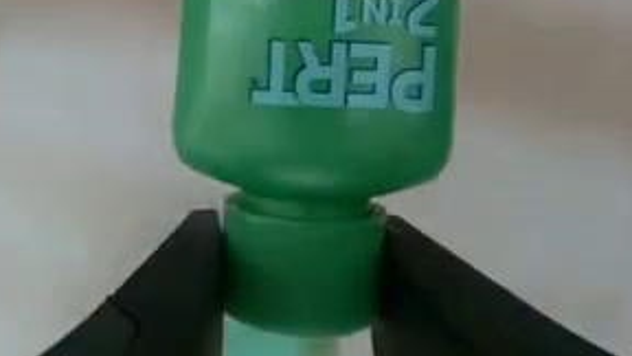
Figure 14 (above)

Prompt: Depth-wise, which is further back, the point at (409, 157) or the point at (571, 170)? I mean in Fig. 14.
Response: the point at (571, 170)

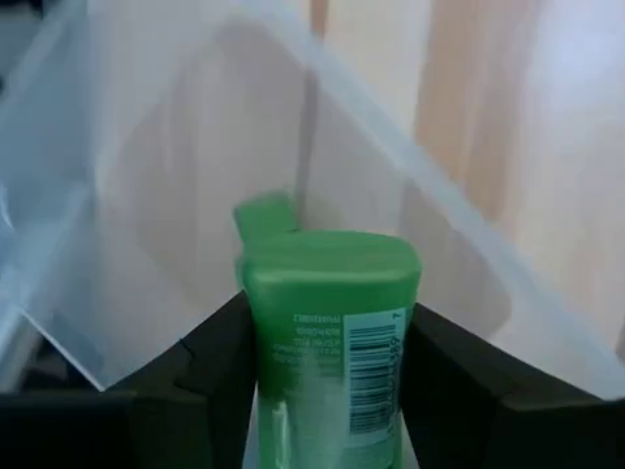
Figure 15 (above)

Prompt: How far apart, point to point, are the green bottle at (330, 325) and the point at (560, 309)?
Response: 13 cm

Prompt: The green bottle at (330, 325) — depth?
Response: 8 cm

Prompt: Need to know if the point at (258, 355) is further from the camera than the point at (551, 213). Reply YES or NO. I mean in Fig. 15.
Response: NO

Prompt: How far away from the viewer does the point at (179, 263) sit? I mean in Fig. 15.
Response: 20 cm

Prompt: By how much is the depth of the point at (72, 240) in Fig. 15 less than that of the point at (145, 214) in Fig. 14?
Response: 3 cm

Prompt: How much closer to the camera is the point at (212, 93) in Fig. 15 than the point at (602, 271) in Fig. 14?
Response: 4 cm

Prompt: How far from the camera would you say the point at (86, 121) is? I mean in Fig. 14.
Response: 21 cm

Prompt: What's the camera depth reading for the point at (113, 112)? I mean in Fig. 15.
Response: 18 cm

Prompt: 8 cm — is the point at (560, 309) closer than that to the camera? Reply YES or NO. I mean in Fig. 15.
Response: NO

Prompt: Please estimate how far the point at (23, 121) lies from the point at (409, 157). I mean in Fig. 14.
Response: 17 cm

